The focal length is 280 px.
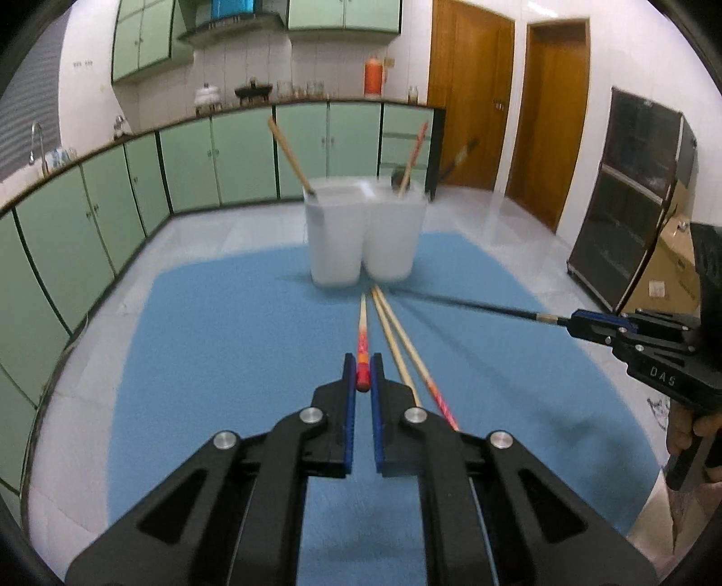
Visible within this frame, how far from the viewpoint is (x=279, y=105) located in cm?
147.5

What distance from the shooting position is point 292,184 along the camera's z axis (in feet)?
6.150

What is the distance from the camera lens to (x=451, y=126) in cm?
217.8

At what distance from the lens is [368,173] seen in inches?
74.53

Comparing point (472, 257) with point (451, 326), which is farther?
point (472, 257)

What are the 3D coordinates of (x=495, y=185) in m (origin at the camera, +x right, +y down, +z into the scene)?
(1.463, -1.227, 2.633)

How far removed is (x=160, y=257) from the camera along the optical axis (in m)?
1.363

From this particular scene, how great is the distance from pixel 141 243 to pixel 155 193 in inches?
16.68

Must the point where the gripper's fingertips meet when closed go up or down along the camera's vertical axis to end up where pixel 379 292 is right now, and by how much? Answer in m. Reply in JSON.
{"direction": "up", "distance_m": 0.040}

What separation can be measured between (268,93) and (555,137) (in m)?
2.454

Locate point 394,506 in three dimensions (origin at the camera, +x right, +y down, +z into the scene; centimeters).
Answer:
(2.4, 15.8, 16.4)

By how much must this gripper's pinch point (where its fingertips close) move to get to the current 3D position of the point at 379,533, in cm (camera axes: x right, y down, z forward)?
(1.2, 13.7, 1.5)

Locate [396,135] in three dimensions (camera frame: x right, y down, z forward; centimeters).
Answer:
(23.9, -113.6, 172.1)

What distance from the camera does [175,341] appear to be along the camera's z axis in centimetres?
27.3

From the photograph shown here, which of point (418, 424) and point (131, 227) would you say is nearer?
point (418, 424)

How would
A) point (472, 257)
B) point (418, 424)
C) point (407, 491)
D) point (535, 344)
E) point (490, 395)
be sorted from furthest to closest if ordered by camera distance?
point (472, 257) → point (535, 344) → point (490, 395) → point (407, 491) → point (418, 424)

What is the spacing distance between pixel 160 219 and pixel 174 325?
6.431ft

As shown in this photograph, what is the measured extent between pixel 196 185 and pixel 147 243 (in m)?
0.578

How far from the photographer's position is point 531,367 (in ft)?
0.878

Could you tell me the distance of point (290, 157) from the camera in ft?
0.963

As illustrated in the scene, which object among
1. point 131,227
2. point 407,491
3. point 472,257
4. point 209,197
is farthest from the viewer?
point 209,197

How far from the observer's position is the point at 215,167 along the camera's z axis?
166.6 cm

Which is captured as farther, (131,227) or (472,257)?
(131,227)

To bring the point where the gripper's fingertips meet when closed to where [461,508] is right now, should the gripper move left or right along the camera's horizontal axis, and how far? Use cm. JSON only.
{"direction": "right", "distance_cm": 2.1}

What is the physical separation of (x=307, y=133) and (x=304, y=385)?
186.6 centimetres

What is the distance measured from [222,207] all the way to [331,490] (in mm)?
2179

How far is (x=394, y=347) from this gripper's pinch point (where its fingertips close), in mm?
158
